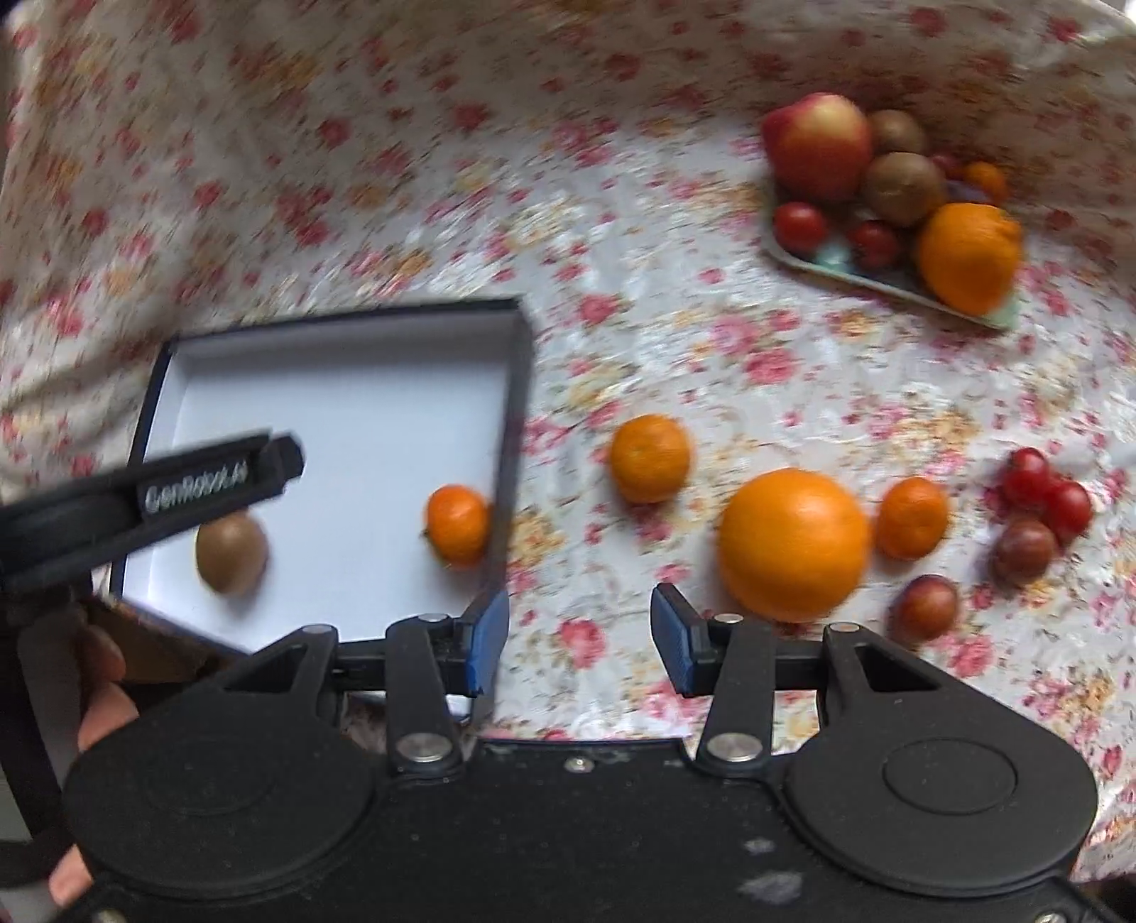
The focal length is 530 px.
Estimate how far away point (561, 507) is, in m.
0.277
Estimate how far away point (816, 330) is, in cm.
27.9
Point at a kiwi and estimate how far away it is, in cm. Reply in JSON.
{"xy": [231, 554], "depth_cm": 26.5}
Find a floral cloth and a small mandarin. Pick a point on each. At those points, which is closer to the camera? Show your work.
Floral cloth: at (640, 341), depth ≈ 29.7 cm
Small mandarin: at (459, 524), depth ≈ 24.1 cm
Compare the depths: 24.1 < 29.7
Closer to the camera: small mandarin
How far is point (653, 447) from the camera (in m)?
0.244
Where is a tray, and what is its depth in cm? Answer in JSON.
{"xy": [887, 281], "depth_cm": 27.6}
